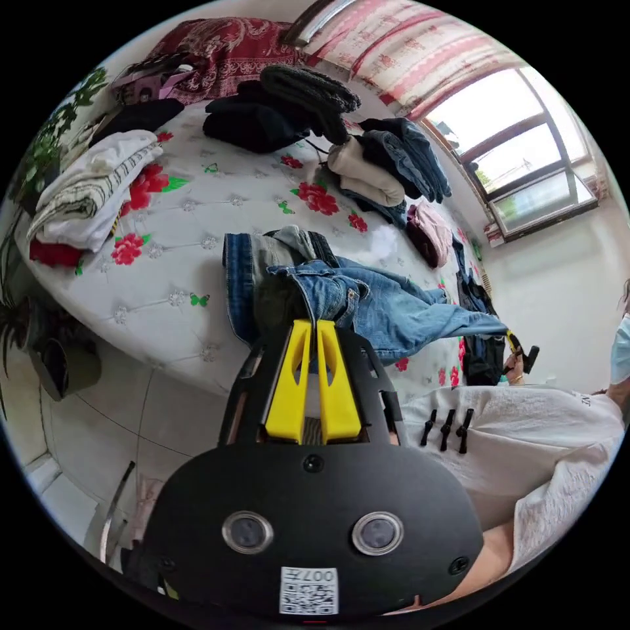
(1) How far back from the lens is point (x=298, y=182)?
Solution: Somewhere near 47 centimeters.
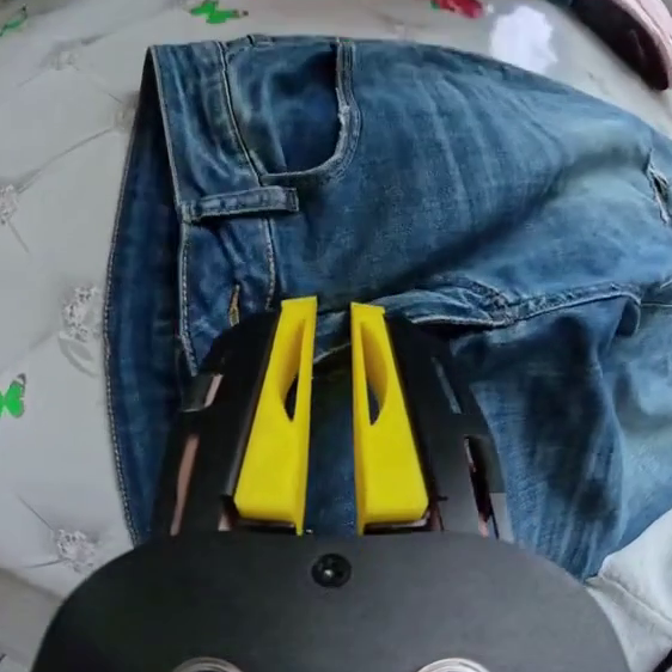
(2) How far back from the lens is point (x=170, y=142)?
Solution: Somewhere near 15 centimeters.
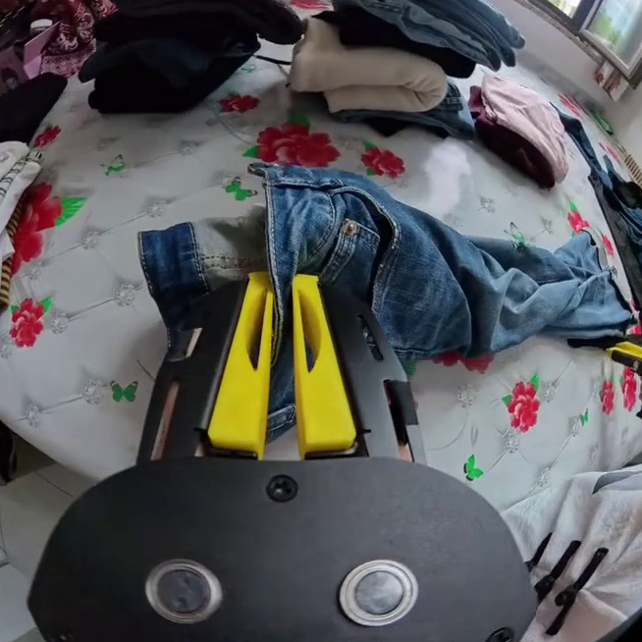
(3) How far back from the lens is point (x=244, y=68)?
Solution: Somewhere near 45 centimeters.
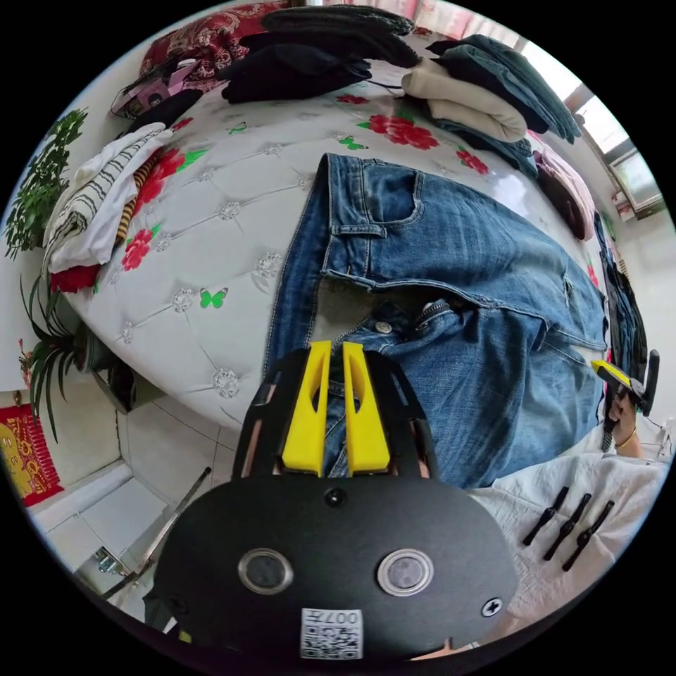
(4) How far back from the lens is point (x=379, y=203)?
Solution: Somewhere near 19 centimeters.
